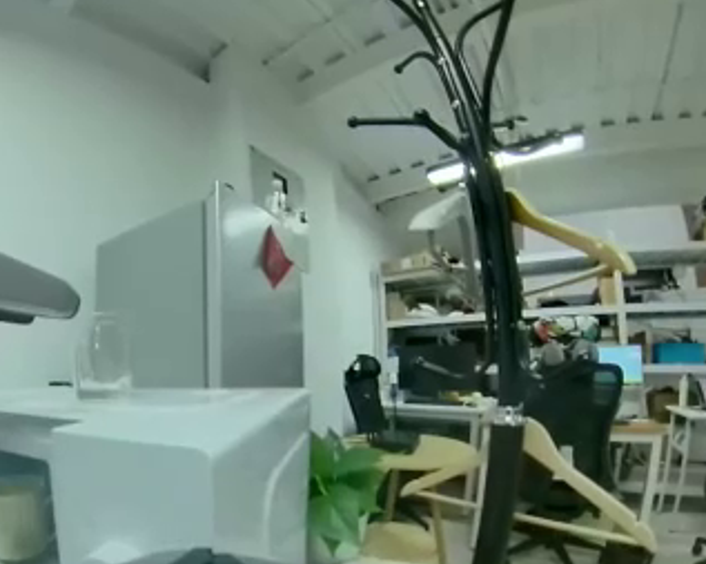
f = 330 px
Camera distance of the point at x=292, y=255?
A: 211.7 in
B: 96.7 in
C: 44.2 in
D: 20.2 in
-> C
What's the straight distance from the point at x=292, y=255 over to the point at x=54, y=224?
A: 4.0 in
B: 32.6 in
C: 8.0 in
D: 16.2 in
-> B
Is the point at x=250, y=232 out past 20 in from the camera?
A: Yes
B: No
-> A
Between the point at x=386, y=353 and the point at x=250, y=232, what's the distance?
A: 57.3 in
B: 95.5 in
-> B
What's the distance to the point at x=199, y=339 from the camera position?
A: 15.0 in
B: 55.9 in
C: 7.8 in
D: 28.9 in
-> D
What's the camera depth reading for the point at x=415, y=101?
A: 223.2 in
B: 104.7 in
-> B
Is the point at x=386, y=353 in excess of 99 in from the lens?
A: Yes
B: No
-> A
